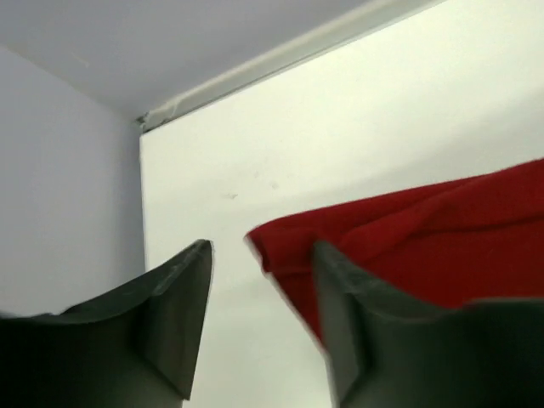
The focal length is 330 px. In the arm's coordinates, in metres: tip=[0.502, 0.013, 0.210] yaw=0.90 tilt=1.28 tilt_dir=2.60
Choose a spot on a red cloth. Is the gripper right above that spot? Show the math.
Red cloth: at (474, 240)
Spot straight below the gripper: (348, 289)
Gap right in the image ~ 0.103 m
Gap up in the image ~ 0.024 m
Image right, in the arm's axes = (cos(yaw), sin(yaw)) = (cos(0.90), sin(0.90)) = (0.622, 0.783)
Image up, in the arm's axes = (-sin(yaw), cos(yaw)) = (-0.783, 0.622)
Move = gap right * image right + gap up * image up = 0.103 * (0.622, 0.783) + 0.024 * (-0.783, 0.622) = (0.045, 0.096) m
New position = tip + move = (0.502, 0.013) + (0.045, 0.096) = (0.547, 0.109) m
Distance to move = sqrt(0.045**2 + 0.096**2) = 0.106 m
Lined up (within 0.02 m)? 0.106 >= 0.02, so no
